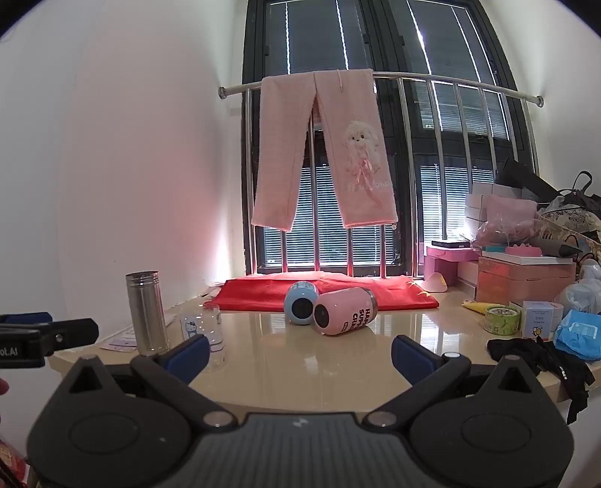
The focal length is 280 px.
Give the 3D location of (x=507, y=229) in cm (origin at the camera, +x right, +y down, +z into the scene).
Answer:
(53.0, -10.6, 57.6)

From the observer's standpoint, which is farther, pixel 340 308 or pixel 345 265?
pixel 345 265

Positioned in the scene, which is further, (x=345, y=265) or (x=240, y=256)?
(x=240, y=256)

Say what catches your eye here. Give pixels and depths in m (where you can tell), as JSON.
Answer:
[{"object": "steel flask", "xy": [147, 312], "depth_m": 0.412}, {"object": "pink cup", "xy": [344, 311], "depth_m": 0.505}, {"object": "green tape roll", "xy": [502, 319], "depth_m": 0.427}, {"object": "blue cup", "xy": [299, 302], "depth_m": 0.579}, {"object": "black cloth", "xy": [545, 357]}]

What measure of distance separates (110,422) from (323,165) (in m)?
1.126

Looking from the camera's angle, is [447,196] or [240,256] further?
[240,256]

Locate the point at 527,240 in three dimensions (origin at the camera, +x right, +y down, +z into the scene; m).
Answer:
(0.601, -0.081, 0.565)

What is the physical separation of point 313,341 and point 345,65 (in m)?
1.275

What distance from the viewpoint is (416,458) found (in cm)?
4.1

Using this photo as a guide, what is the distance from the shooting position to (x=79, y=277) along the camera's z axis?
0.433 meters

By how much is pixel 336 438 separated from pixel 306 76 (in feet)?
4.018

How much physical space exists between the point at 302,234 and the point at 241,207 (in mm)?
307

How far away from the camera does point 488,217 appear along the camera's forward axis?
77.0cm

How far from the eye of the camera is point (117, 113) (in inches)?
19.23

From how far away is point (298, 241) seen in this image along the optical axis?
45.13 inches

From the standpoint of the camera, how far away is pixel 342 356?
0.434 meters

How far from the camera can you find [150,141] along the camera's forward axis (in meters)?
0.638

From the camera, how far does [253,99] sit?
1067mm
